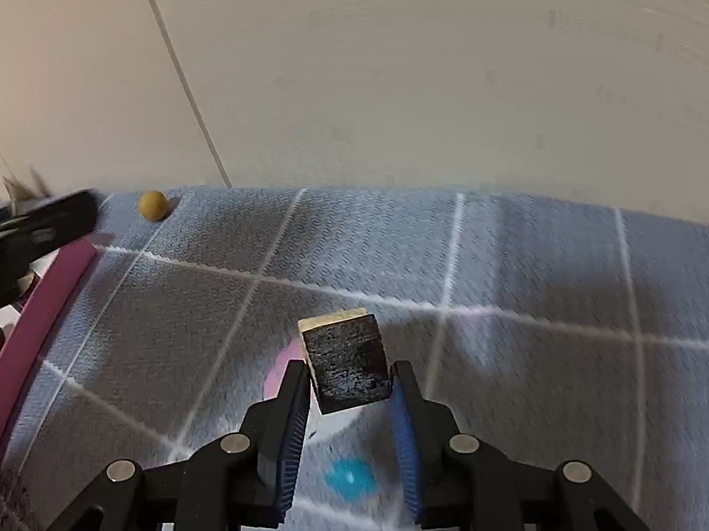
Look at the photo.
check: width of the dark-skinned fruit chunk < 0.44 inches? -> no
Can you estimate how far the blue patterned cloth @ (542, 283) is from the dark-skinned fruit chunk @ (345, 361), in inches? -> 5.1 inches
Need the closer of the dark-skinned fruit chunk and the blue patterned cloth to the camera. -> the dark-skinned fruit chunk
